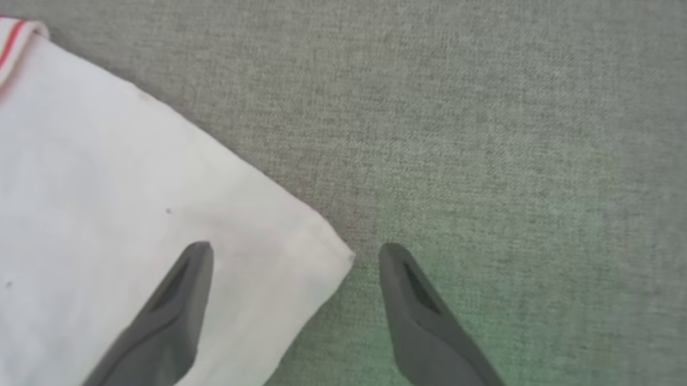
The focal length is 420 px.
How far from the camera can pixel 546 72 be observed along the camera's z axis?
134 millimetres

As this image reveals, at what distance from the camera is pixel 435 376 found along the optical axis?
0.08m

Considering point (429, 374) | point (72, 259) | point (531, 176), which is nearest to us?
point (429, 374)

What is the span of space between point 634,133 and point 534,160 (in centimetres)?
3.2

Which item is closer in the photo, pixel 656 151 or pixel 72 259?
pixel 72 259

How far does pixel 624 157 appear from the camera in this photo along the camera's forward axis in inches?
5.14

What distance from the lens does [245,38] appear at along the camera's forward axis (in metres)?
0.13

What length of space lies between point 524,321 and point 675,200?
0.06 m

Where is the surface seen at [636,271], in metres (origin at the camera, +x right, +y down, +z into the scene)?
(0.079, 0.021, 0.125)

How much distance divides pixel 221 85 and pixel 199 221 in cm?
4.4

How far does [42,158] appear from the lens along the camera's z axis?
0.11 m

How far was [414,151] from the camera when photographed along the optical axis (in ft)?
0.41

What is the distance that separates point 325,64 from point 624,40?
0.305 ft

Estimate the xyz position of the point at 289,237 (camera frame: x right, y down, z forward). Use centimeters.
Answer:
(-1.5, 1.2, 11.6)

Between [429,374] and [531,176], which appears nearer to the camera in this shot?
[429,374]

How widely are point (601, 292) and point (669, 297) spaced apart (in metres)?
0.02

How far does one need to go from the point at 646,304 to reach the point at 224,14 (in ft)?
0.49

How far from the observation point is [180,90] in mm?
125

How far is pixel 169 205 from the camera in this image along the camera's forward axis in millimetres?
111

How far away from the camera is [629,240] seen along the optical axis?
0.13 meters

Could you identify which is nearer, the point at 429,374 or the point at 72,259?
the point at 429,374

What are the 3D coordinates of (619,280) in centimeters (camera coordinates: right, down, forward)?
(7.4, 2.3, 12.4)

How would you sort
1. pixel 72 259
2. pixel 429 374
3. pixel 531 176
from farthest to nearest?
pixel 531 176 > pixel 72 259 > pixel 429 374
